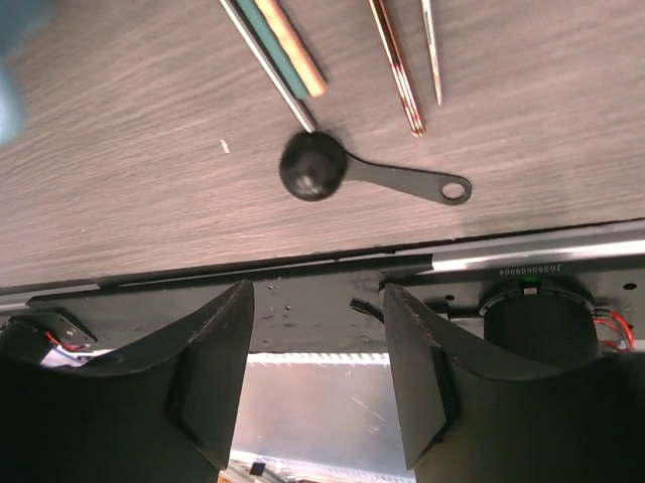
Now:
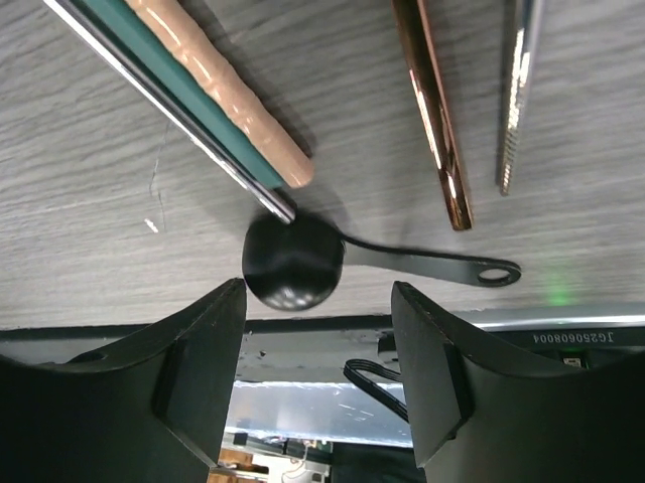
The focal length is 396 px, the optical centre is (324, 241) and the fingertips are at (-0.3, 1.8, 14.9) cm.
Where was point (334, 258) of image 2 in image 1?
[340, 165]
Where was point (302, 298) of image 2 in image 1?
[316, 188]
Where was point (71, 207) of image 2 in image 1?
[178, 130]
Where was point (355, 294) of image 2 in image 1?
[357, 219]
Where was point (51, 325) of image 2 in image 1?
[128, 271]
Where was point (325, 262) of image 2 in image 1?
[333, 166]
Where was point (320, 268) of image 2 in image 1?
[330, 170]
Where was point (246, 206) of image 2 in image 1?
[286, 125]
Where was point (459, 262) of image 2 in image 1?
[426, 176]
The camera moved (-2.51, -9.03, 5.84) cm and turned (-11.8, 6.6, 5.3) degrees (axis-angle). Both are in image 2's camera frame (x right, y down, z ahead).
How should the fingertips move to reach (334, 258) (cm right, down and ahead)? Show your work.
In image 1: (340, 165)
Lens distortion: small
Corrected for the turn = (340, 165) rotated by (11.8, -6.6, -5.3) degrees = (282, 76)
Parallax in y = 76 - 258 = -182 px
Pixels from centre = 76 - 241 = -165 px
Depth = (focal length · move down - pixels from centre · move ahead) / parallax = (396 · (-9.03) - (-165) · 5.84) / (-182) = (-3575.88 - (-963.6)) / (-182) = -2612.28 / (-182) = 14.4 cm
Right of the camera = (x - centre x) · depth / focal length = (334 - 324) · 14.4 / 396 = 0.4 cm
Down from the camera = (y - centre y) · depth / focal length = (258 - 241) · 14.4 / 396 = 0.6 cm
From the fingertips = (right, down, depth) - fingertips = (0.4, 0.6, 14.4) - (-0.3, 1.8, 14.9) = (0.7, -1.2, -0.5) cm
Between the fingers? maybe
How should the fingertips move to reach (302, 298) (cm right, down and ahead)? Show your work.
In image 1: (316, 188)
Lens distortion: small
Corrected for the turn = (316, 188) rotated by (11.8, -6.6, -5.3) degrees = (259, 104)
Parallax in y = 104 - 298 = -194 px
Pixels from centre = 104 - 241 = -137 px
Depth = (focal length · move down - pixels from centre · move ahead) / parallax = (396 · (-9.03) - (-137) · 5.84) / (-194) = (-3575.88 - (-800.08)) / (-194) = -2775.8 / (-194) = 14.3 cm
Right of the camera = (x - centre x) · depth / focal length = (302 - 324) · 14.3 / 396 = -0.8 cm
Down from the camera = (y - centre y) · depth / focal length = (298 - 241) · 14.3 / 396 = 2.1 cm
From the fingertips = (right, down, depth) - fingertips = (-0.8, 2.1, 14.3) - (-0.3, 1.8, 14.9) = (-0.5, 0.3, -0.6) cm
Between the fingers? yes
